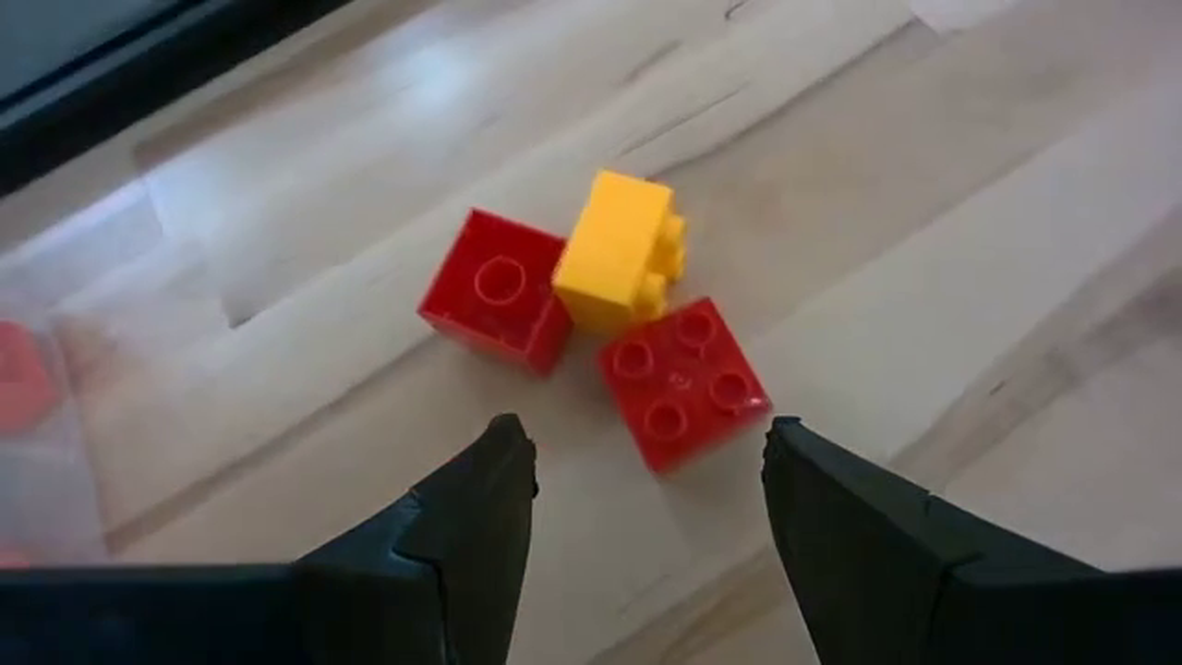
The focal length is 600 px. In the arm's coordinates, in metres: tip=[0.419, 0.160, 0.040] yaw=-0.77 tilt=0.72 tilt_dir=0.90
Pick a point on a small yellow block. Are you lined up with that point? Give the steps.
Small yellow block: pixel (621, 261)
Where the gripper would land, going straight down: (652, 465)
Gap right in the picture ~ -0.006 m
Gap up in the picture ~ 0.044 m
Picture right, in the arm's axes = (cos(yaw), sin(yaw)) = (cos(-0.77), sin(-0.77)) = (0.718, -0.696)
Picture up, in the arm's axes = (-sin(yaw), cos(yaw)) = (0.696, 0.718)
Move = gap right * picture right + gap up * picture up = -0.006 * (0.718, -0.696) + 0.044 * (0.696, 0.718) = (0.026, 0.036) m
Target = tip + move = (0.419, 0.160) + (0.026, 0.036) = (0.445, 0.196) m
Length of the move = sqrt(0.026**2 + 0.036**2) = 0.044 m
Lined up (within 0.02 m)? 0.044 >= 0.02, so no
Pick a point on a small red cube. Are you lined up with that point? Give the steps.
Small red cube: pixel (30, 398)
Where the gripper would land, going straight down: (652, 465)
Gap right in the picture ~ -0.187 m
Gap up in the picture ~ 0.026 m
Picture right, in the arm's axes = (cos(yaw), sin(yaw)) = (cos(-0.77), sin(-0.77)) = (0.718, -0.696)
Picture up, in the arm's axes = (-sin(yaw), cos(yaw)) = (0.696, 0.718)
Move = gap right * picture right + gap up * picture up = -0.187 * (0.718, -0.696) + 0.026 * (0.696, 0.718) = (-0.116, 0.149) m
Target = tip + move = (0.419, 0.160) + (-0.116, 0.149) = (0.303, 0.309) m
Length of the move = sqrt((-0.116)**2 + 0.149**2) = 0.189 m
Lined up (within 0.02 m)? 0.189 >= 0.02, so no
